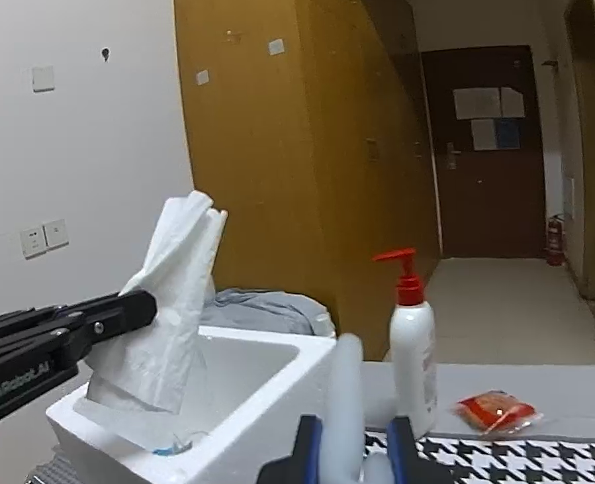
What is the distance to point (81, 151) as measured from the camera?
1.24 meters

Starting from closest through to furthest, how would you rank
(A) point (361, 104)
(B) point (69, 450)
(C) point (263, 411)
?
(C) point (263, 411) → (B) point (69, 450) → (A) point (361, 104)

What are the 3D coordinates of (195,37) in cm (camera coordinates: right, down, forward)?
(-46.3, -91.0, 158.6)

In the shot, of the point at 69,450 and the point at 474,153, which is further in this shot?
the point at 474,153

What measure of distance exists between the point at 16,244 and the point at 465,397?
4.020 ft

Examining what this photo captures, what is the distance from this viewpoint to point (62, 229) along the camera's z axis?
1169mm

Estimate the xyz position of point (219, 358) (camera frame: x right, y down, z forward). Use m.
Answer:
(-0.073, 0.103, 0.355)

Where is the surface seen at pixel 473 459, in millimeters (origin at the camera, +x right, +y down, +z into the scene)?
(170, 208, 327)

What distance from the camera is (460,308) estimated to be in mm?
2546

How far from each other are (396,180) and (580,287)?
60.25 inches

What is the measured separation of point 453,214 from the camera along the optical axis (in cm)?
366.8

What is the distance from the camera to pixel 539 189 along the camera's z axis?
10.596ft

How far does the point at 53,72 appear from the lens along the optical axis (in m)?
1.12

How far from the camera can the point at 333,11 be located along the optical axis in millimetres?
1689

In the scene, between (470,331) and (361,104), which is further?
(470,331)

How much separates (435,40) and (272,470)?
4062 millimetres

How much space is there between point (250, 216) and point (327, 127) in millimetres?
472

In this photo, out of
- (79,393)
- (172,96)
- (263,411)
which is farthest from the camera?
(172,96)

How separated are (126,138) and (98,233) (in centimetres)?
37.6

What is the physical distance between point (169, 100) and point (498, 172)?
116.18 inches

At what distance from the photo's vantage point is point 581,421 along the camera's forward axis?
1.080 feet

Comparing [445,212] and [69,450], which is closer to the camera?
[69,450]

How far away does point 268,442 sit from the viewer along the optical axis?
0.22 metres
